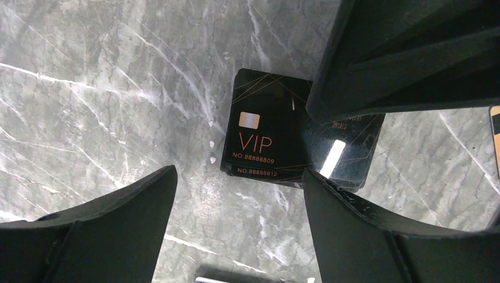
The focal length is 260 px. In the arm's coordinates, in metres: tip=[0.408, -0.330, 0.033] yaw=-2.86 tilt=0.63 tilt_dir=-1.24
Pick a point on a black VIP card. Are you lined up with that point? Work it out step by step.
Black VIP card: at (278, 142)
Spot straight below the gripper: (240, 167)
Gap right in the picture ≈ 0.022 m
Gap up in the picture ≈ 0.016 m
Picture right, in the arm's axes = (cos(yaw), sin(yaw)) = (cos(-2.86), sin(-2.86)) = (-0.961, -0.278)
Picture up, in the arm's axes = (-sin(yaw), cos(yaw)) = (0.278, -0.961)
Move = gap right * picture right + gap up * picture up = 0.022 * (-0.961, -0.278) + 0.016 * (0.278, -0.961) = (-0.017, -0.021) m
New position = tip + move = (0.408, -0.330) + (-0.017, -0.021) = (0.391, -0.351) m
Length of the move = sqrt((-0.017)^2 + (-0.021)^2) = 0.027 m
Lined up (within 0.02 m)? 0.027 >= 0.02, so no
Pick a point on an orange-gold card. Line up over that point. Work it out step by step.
Orange-gold card: at (497, 145)
Spot straight below the gripper: (240, 167)
Gap right in the picture ≈ 0.159 m
Gap up in the picture ≈ 0.016 m
Picture right, in the arm's axes = (cos(yaw), sin(yaw)) = (cos(-2.86), sin(-2.86)) = (-0.961, -0.278)
Picture up, in the arm's axes = (-sin(yaw), cos(yaw)) = (0.278, -0.961)
Move = gap right * picture right + gap up * picture up = 0.159 * (-0.961, -0.278) + 0.016 * (0.278, -0.961) = (-0.148, -0.060) m
New position = tip + move = (0.408, -0.330) + (-0.148, -0.060) = (0.260, -0.390) m
Length of the move = sqrt((-0.148)^2 + (-0.060)^2) = 0.160 m
Lined up already (within 0.02 m)? 0.160 >= 0.02, so no
